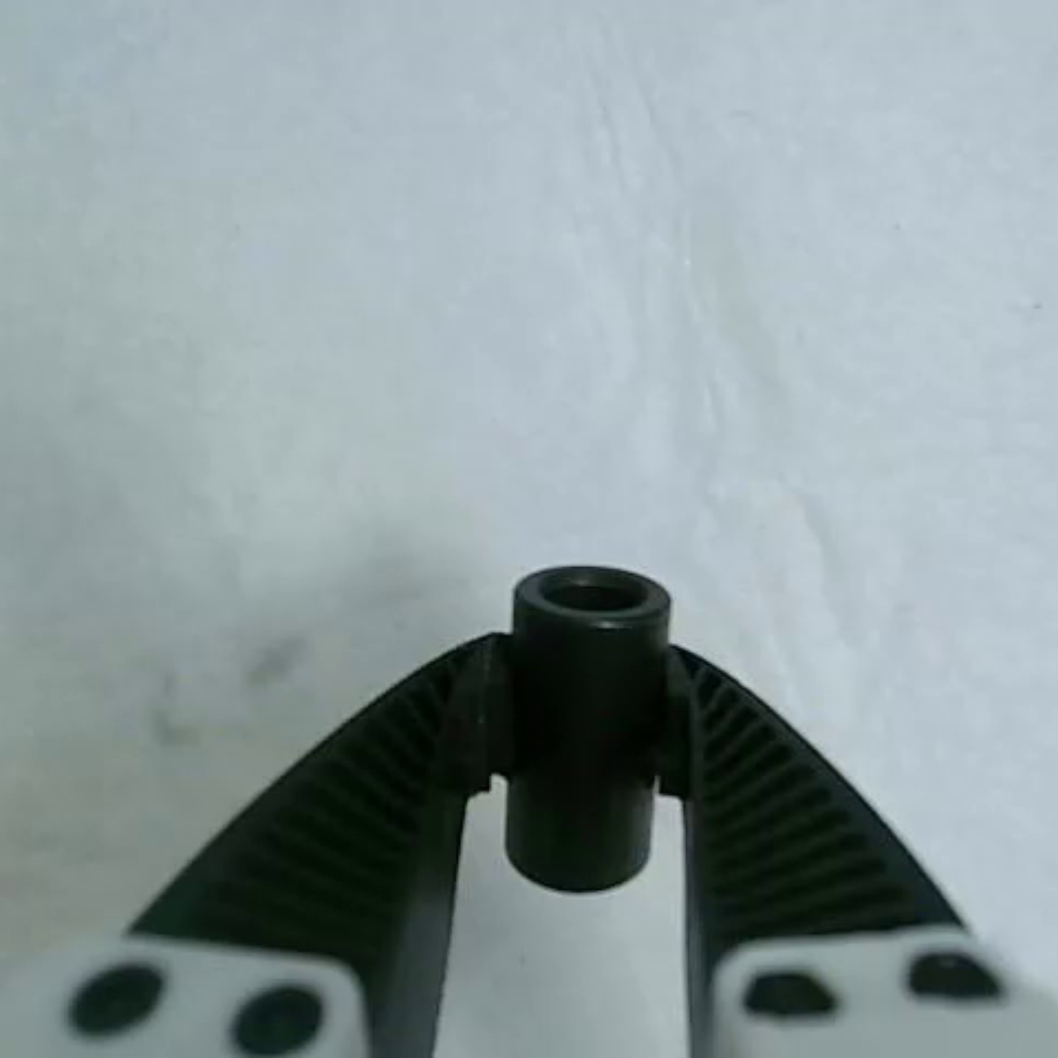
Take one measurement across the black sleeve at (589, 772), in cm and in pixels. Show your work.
True span ≈ 4.4 cm
Edges: (587, 892), (593, 568)
Span in pixels = √((593 - 587)² + (892 - 568)²) = 324 px
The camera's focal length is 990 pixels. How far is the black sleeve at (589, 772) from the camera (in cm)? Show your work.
Depth = focal length × true span / span in pixels = 990 × 4.4 / 324 = 13.4 cm
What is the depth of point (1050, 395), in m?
0.178
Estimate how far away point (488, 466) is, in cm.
18.5
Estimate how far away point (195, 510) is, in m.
0.188
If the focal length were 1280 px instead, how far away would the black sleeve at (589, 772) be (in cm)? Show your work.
Depth = focal length × true span / span in pixels = 1280 × 4.4 / 324 = 17.4 cm
